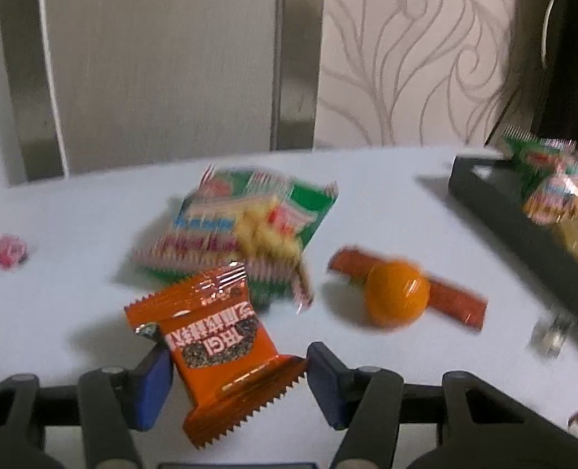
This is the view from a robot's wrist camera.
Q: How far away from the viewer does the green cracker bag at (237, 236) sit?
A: 22.6 cm from the camera.
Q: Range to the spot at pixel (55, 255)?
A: Somewhere near 28.1 cm.
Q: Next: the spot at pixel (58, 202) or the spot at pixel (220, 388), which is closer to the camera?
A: The spot at pixel (220, 388) is nearer.
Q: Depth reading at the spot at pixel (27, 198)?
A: I'd estimate 34.9 cm.
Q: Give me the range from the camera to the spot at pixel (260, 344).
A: Estimated at 14.2 cm.
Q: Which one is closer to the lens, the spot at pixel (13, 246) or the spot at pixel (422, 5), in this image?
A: The spot at pixel (13, 246).
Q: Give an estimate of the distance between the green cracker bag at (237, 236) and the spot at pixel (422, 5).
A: 53.5 cm or so.
